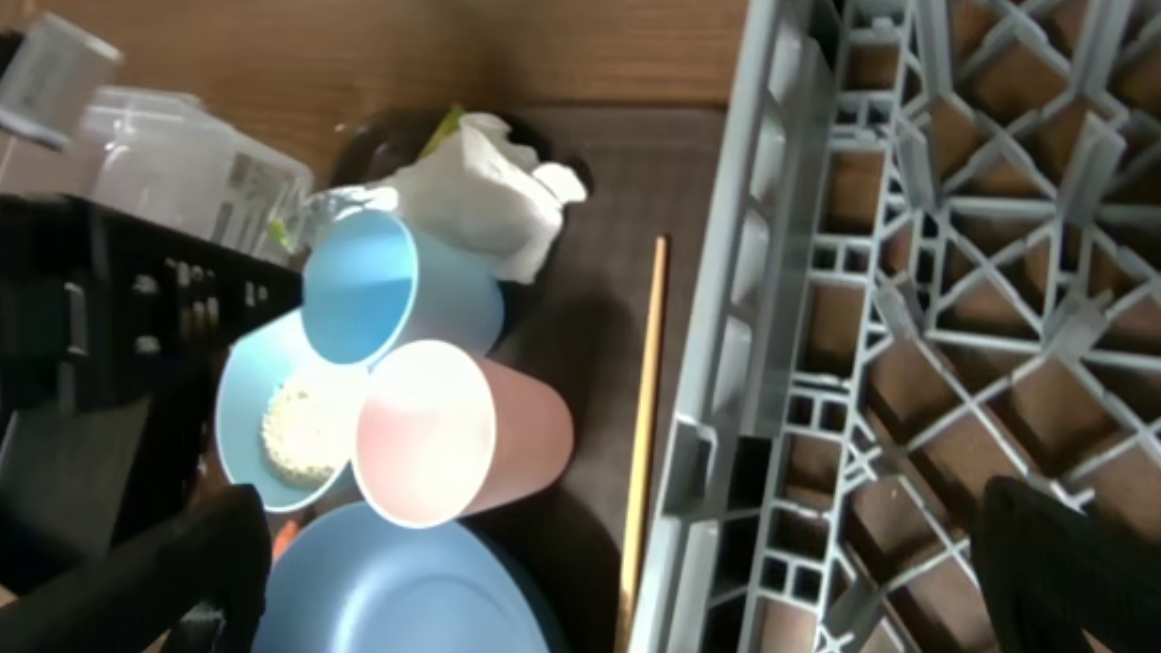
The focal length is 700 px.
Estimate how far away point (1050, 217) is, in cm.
26.5
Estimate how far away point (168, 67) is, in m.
0.615
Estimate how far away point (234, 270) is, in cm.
26.7
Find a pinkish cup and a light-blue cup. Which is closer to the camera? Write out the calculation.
Pinkish cup: at (463, 429), depth: about 30.8 cm
Light-blue cup: at (382, 268), depth: about 35.4 cm
Compare the depths: 30.8 < 35.4
Answer: pinkish cup
